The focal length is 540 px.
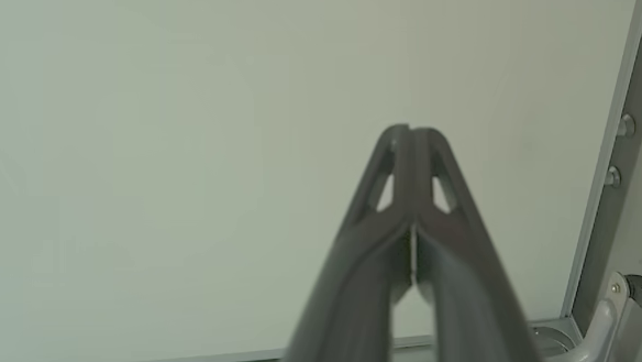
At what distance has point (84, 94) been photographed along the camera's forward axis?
2.424ft

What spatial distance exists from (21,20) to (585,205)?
851mm

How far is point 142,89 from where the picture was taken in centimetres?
73.9

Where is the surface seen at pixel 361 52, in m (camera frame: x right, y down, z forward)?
(0.054, -0.174, 0.710)

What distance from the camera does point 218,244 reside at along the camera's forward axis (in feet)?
2.925

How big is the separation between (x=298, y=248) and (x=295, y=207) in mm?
83

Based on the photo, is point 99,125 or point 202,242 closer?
point 99,125

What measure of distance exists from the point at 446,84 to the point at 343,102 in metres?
0.148

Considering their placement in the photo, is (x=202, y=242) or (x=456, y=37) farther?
(x=202, y=242)

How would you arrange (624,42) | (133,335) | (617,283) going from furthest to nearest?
(133,335), (617,283), (624,42)

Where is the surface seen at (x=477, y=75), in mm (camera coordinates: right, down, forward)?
(219, -148, 722)

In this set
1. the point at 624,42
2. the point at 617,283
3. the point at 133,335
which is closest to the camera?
the point at 624,42

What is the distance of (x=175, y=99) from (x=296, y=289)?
0.390 meters

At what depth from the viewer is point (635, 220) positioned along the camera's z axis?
83.8 centimetres

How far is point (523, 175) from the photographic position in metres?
0.817

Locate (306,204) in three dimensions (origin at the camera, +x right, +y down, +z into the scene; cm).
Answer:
(-2.1, 3.4, 85.1)

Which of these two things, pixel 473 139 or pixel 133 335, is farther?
pixel 133 335

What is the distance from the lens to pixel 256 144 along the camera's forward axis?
79.1cm

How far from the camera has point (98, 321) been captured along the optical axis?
3.260 feet

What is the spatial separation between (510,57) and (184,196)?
1.698ft

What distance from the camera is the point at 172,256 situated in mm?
902

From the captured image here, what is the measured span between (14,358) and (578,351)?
99.5 cm

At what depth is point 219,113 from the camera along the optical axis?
0.763 m
